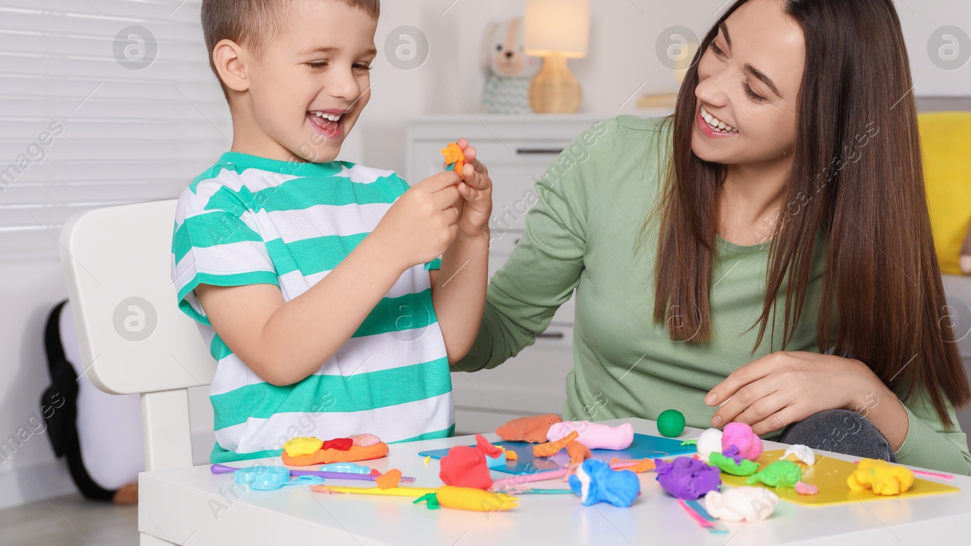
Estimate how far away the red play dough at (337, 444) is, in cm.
73.9
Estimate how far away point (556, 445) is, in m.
0.748
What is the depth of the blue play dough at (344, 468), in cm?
68.7
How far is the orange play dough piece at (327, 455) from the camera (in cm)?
72.2
